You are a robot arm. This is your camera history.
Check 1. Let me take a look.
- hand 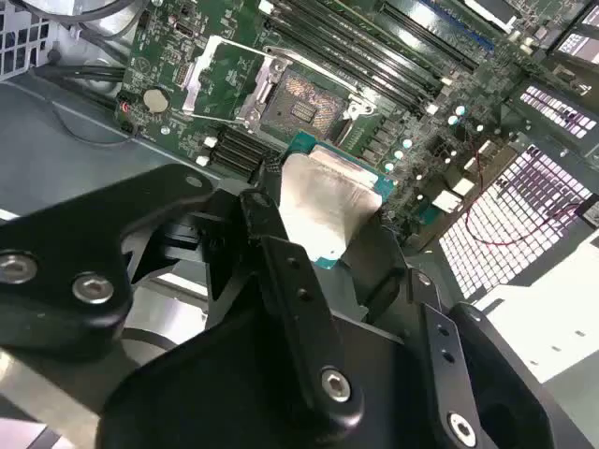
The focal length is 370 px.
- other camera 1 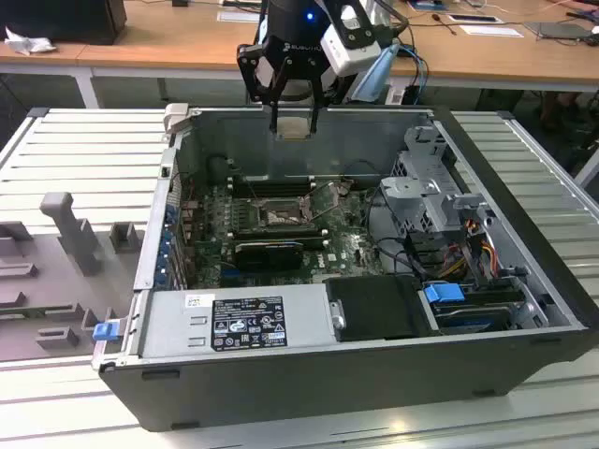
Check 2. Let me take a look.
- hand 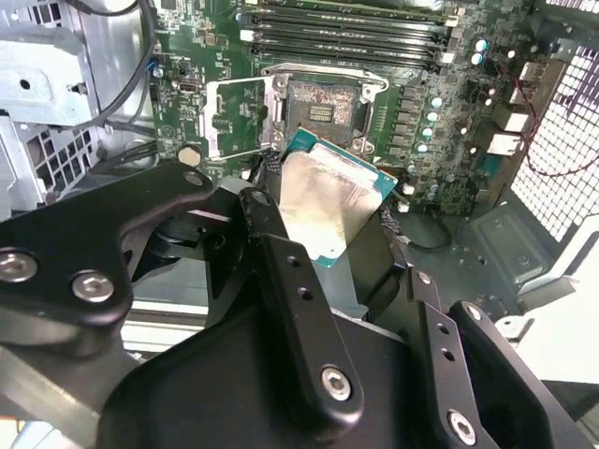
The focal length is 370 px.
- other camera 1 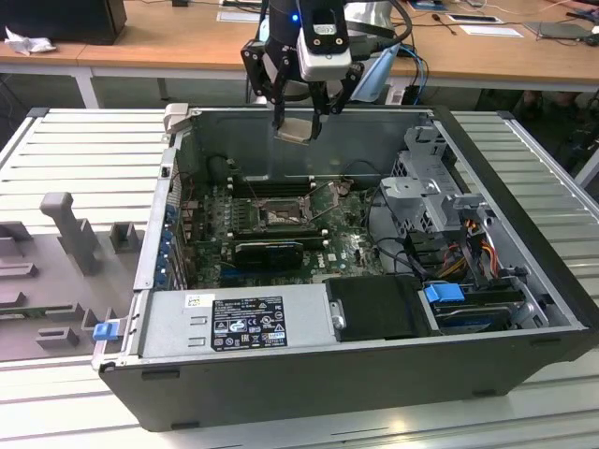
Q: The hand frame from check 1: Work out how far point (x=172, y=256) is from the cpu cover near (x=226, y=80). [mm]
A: 239
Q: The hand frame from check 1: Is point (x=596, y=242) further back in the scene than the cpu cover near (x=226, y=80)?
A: no
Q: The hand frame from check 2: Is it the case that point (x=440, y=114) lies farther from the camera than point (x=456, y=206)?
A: no
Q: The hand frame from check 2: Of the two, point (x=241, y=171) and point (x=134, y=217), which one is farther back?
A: point (x=241, y=171)
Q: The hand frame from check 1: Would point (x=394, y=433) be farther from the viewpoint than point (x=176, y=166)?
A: no
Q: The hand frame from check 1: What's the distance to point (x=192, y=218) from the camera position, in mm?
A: 100
